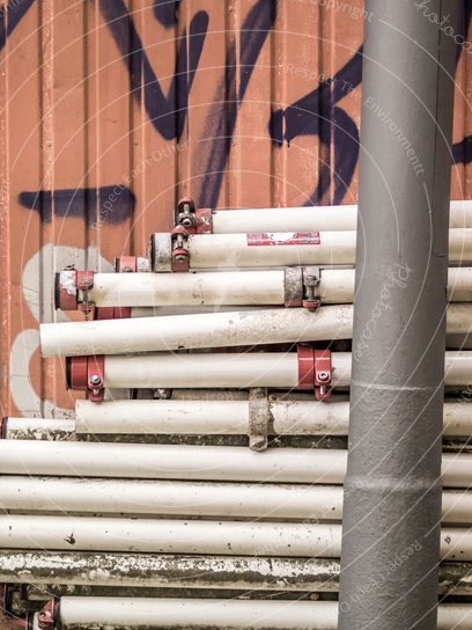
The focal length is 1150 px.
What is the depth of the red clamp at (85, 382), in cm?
408.6
